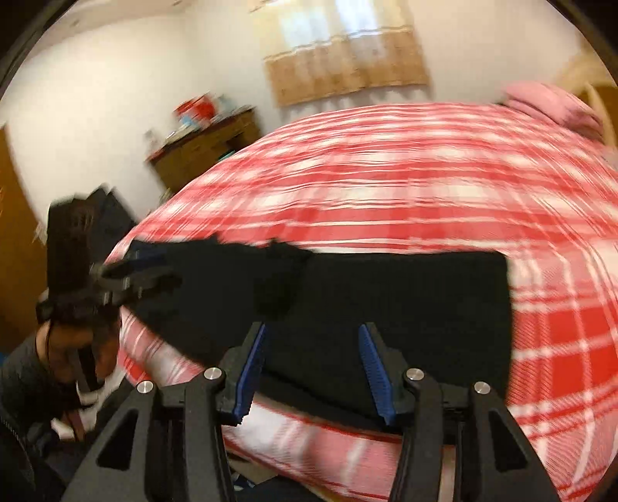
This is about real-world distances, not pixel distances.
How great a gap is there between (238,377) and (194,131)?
2.33 m

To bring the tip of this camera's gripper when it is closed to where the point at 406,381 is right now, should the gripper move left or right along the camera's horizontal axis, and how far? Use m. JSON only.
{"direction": "right", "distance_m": 0.032}

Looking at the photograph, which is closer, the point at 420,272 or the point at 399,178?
the point at 420,272

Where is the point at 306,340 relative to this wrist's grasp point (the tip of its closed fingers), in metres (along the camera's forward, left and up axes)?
(0.052, 0.004, -0.022)

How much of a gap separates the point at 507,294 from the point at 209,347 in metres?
0.27

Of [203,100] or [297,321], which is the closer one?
[297,321]

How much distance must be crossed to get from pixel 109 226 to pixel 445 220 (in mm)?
2115

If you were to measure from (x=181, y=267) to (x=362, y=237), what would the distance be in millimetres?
256

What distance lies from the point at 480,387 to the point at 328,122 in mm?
1101

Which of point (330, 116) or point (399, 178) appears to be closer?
point (399, 178)

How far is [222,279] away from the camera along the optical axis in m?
0.27

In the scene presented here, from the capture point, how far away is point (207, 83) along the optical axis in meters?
2.09

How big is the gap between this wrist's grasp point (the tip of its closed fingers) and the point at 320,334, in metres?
0.06

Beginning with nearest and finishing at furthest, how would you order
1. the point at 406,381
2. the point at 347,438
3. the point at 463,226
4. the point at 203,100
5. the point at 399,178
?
the point at 406,381 → the point at 347,438 → the point at 463,226 → the point at 399,178 → the point at 203,100

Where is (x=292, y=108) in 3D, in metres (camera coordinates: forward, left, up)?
(2.120, 0.193, 1.670)

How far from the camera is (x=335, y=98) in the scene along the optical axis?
190.8 centimetres

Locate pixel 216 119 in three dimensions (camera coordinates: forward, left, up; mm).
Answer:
(2047, 1009, 1569)

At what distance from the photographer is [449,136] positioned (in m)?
0.46

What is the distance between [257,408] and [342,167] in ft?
1.40

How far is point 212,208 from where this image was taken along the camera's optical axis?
0.48m

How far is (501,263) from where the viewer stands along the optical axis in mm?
160

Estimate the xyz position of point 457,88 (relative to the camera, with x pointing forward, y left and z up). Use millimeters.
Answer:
(1351, -1313, 1584)

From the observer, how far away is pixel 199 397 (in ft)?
0.20

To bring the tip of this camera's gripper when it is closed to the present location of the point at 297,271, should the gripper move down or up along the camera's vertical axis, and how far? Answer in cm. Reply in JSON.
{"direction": "up", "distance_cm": 3.1}

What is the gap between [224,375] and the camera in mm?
75

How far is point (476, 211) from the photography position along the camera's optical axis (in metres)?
0.23

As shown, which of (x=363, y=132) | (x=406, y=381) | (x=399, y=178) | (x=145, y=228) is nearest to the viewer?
(x=406, y=381)
